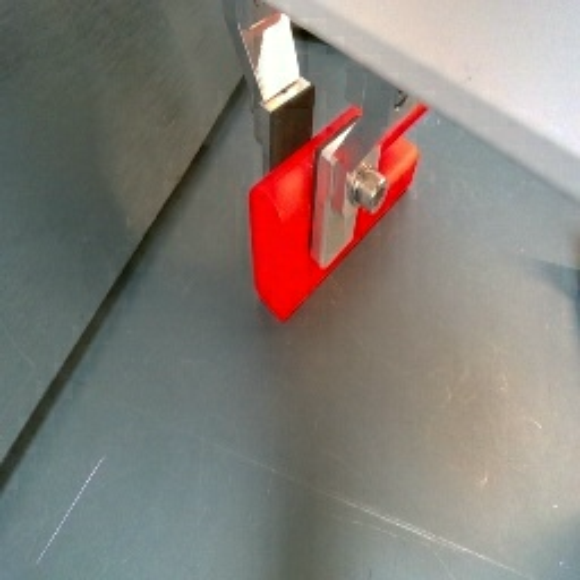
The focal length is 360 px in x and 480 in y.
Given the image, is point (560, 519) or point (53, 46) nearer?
point (560, 519)

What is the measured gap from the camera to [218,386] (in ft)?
0.478

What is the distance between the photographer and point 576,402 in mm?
140

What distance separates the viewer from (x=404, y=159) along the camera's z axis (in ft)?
0.605

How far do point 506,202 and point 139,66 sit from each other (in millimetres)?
207

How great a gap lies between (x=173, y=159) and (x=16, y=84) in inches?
2.77

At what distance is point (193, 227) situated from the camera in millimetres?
188

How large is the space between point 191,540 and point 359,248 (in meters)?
0.122

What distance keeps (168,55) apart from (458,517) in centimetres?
21.9

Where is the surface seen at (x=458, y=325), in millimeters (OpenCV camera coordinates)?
(78, 11, 158)

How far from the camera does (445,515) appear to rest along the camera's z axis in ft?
0.399

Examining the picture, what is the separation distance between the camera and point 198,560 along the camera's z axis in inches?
4.57

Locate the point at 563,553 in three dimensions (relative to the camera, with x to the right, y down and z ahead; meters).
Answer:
(0.092, 0.064, 0.116)

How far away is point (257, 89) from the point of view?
4.97 inches

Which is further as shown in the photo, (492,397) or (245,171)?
(245,171)

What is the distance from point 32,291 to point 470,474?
0.571 feet

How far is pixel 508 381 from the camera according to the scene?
0.474 feet

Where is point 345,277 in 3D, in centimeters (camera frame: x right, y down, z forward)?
(3.0, -0.5, 17.1)

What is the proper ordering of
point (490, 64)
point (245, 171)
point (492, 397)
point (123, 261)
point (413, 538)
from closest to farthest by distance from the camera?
point (490, 64), point (413, 538), point (492, 397), point (123, 261), point (245, 171)

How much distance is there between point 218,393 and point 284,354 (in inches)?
1.18

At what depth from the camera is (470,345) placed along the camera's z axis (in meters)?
0.153

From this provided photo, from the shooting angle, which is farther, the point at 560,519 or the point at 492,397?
the point at 492,397

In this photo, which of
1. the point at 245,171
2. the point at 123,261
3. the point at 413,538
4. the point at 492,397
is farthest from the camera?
the point at 245,171
